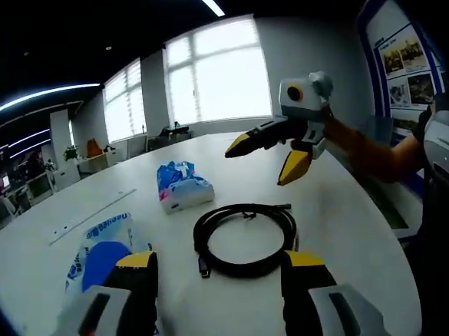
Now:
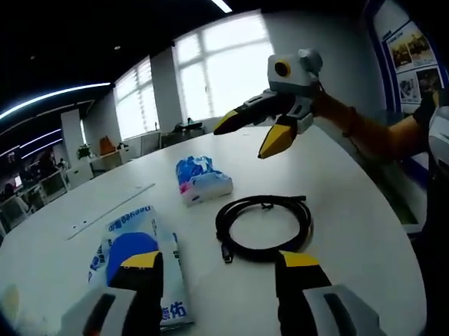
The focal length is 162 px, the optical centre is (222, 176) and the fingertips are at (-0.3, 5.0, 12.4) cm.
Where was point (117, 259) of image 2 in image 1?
[95, 269]
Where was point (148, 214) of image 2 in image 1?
[125, 222]
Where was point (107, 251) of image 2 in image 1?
[84, 259]
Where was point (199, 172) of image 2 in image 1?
[178, 179]
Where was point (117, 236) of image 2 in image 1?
[94, 244]
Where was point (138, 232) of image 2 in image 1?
[114, 241]
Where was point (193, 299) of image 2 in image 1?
[167, 315]
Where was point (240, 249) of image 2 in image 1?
[218, 263]
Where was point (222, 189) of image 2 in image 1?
[202, 196]
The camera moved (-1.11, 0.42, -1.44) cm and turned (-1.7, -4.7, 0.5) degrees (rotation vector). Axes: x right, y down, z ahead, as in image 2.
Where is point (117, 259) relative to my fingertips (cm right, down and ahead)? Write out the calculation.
Same point in image 1: (95, 269)
Lens distortion: too large to triangulate
Estimated depth ≈ 15.2 cm
Right of the camera ≈ -13.1 cm
Down from the camera ≈ 10.4 cm
Offset = (right, down, depth) − fingertips = (-13.1, 10.4, 15.2) − (-0.3, 5.0, 12.4) = (-12.8, 5.4, 2.8) cm
Between the fingers? no
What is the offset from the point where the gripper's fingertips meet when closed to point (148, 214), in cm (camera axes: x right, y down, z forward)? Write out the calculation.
Same point in image 1: (125, 222)
Lens distortion: too large to triangulate
Estimated depth ≈ 23.4 cm
Right of the camera ≈ -11.7 cm
Down from the camera ≈ 6.0 cm
Offset = (right, down, depth) − fingertips = (-11.7, 6.0, 23.4) − (-0.3, 5.0, 12.4) = (-11.4, 1.0, 11.0) cm
Between the fingers? no
